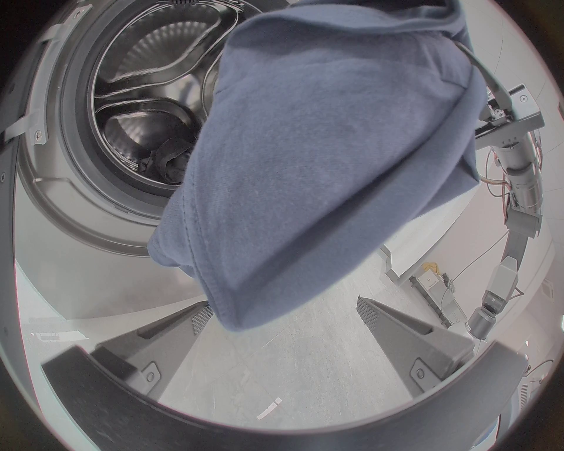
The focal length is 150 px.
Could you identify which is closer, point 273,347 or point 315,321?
point 273,347

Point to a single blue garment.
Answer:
[330,147]

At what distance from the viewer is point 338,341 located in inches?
20.36

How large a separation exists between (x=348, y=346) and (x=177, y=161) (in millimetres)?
846

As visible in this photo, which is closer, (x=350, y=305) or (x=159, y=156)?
(x=159, y=156)

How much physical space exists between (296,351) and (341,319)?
12.75 inches

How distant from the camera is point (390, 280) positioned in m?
1.427

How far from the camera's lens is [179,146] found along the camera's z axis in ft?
0.853

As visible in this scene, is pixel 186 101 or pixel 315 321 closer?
pixel 186 101

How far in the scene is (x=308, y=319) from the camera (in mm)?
545

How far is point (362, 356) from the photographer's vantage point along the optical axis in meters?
0.498

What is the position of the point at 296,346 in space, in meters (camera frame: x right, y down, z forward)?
(0.049, 0.406, 0.428)

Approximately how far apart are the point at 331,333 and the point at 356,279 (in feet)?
1.941

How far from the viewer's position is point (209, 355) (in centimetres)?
28.7

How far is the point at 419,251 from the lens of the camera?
131.9 cm

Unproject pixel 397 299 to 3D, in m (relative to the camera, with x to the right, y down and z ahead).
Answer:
(1.119, 0.723, 1.164)

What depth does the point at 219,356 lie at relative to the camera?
299 mm
